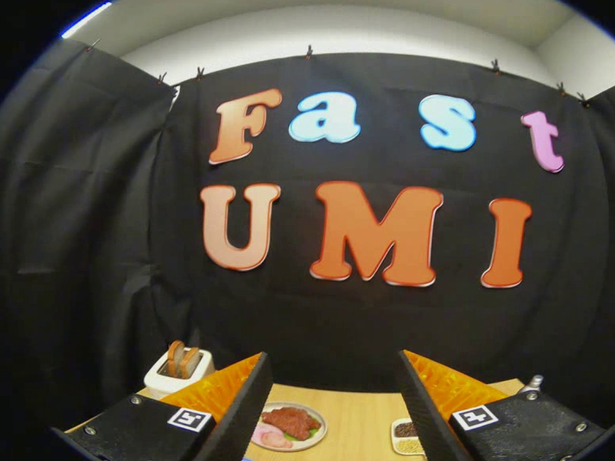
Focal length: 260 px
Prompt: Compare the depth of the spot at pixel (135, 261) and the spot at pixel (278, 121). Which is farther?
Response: The spot at pixel (135, 261).

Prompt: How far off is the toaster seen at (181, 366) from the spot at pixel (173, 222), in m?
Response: 0.58 meters.

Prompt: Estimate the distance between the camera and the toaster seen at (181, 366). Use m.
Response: 0.40 meters.

